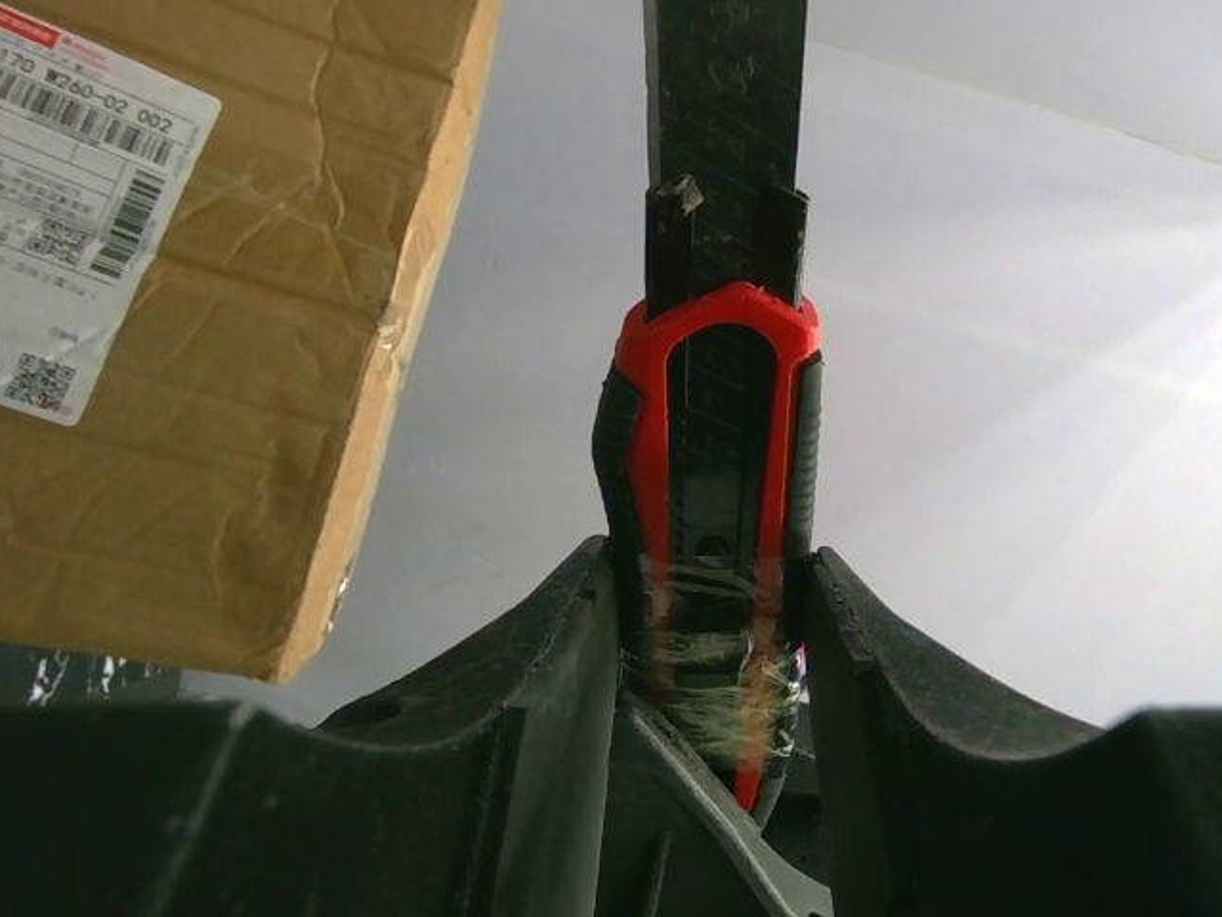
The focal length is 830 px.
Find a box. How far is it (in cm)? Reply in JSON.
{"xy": [201, 151], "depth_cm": 28.9}
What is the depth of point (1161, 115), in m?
0.78
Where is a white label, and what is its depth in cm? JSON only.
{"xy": [67, 132], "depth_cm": 27.5}
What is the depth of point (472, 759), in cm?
6.1
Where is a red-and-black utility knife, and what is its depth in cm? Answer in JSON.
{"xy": [707, 405], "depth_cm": 11.9}
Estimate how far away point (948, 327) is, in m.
0.80
